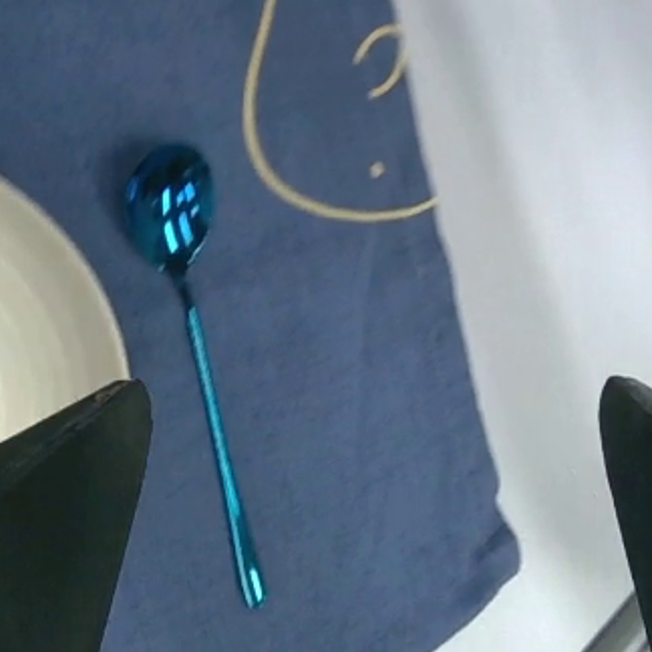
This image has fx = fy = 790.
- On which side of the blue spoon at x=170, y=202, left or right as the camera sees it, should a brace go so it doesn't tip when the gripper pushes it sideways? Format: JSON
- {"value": "left"}
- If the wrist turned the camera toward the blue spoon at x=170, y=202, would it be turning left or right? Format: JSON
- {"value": "left"}
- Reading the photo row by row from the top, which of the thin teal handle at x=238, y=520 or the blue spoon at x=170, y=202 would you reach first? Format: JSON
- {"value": "the blue spoon"}
